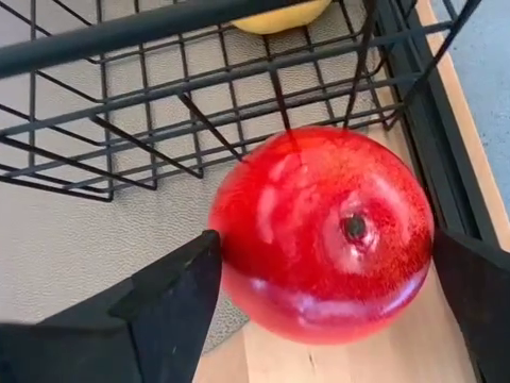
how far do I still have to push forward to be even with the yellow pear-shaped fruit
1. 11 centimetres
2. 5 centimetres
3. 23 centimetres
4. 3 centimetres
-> 1
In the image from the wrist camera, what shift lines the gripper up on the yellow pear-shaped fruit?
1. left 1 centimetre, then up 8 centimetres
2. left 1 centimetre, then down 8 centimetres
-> 1
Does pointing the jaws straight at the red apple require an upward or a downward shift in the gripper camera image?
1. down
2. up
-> 2
